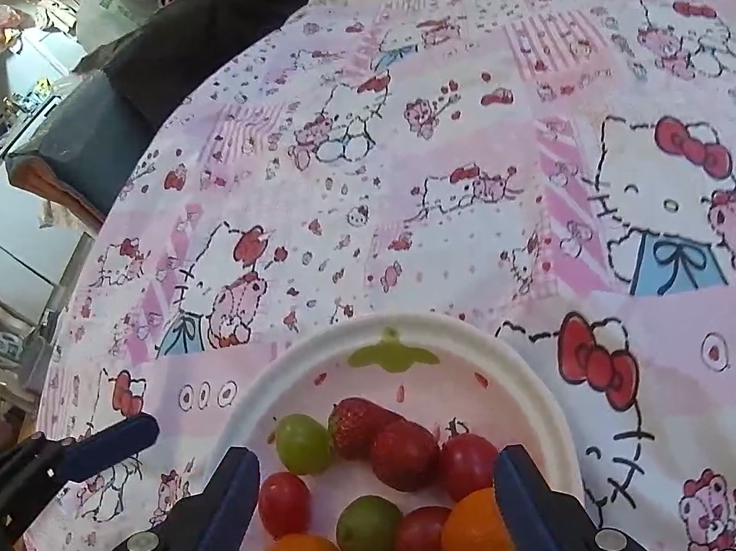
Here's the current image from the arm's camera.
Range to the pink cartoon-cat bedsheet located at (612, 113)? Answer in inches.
9.3 inches.

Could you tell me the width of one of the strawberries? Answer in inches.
1.2 inches.

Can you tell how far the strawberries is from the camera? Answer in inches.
7.6 inches.

